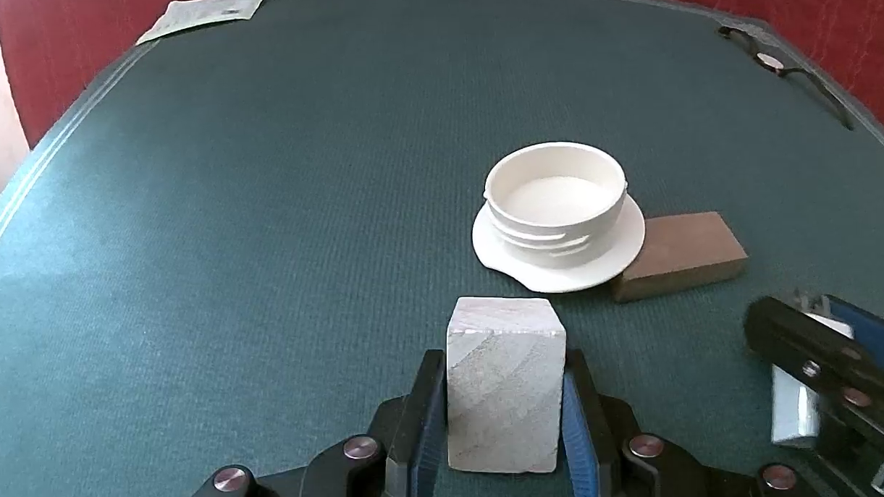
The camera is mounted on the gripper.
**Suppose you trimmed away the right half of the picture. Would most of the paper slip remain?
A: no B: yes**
B

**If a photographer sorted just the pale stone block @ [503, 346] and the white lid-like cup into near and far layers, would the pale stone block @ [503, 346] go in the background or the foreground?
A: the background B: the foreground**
B

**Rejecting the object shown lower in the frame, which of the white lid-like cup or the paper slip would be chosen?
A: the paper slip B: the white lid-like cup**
A

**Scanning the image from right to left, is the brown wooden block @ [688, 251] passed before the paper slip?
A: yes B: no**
A

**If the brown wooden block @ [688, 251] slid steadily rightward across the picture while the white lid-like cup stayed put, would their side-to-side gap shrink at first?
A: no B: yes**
A

